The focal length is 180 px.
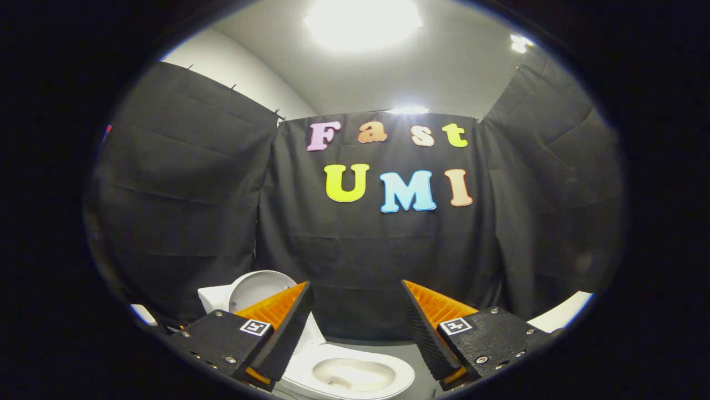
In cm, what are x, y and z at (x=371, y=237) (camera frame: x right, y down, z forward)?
(7.1, 25.1, 110.9)

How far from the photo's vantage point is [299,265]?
3.619 feet

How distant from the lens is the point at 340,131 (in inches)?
56.92

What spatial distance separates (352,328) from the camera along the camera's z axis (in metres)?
0.946

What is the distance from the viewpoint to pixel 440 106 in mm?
2291

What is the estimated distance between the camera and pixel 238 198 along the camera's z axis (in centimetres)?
107.8

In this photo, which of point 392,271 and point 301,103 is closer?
point 392,271

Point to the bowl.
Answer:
[352,375]

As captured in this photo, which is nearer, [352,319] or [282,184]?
[352,319]

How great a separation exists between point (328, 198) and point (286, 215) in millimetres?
336

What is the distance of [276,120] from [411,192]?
1552mm

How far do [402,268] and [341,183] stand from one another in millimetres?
781

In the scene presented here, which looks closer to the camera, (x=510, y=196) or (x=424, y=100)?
(x=510, y=196)

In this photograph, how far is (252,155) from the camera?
1.235 metres

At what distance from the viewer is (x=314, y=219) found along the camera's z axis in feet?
3.870

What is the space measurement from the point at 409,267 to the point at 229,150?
61.50 inches

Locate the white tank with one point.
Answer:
[213, 298]

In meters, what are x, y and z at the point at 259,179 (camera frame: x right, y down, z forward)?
(-0.814, -0.214, 1.281)

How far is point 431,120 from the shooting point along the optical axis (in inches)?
54.99
